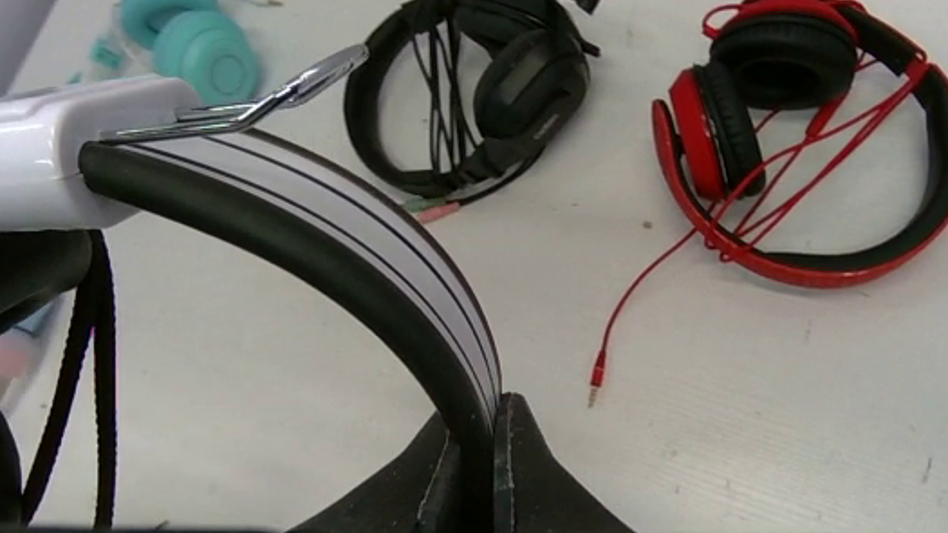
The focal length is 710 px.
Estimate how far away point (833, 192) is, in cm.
46.0
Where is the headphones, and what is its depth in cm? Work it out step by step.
Location: (782, 55)
Endpoints: (695, 65), (938, 234)
Span in the image = √((938 - 695)² + (234 - 65)²) = 296 px
Real span ≈ 17.2 cm
Distance from the camera = focal length × real span / span in the image = 710 × 17.2 / 296 = 41.3 cm
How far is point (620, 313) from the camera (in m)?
0.480
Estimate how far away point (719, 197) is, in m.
0.435
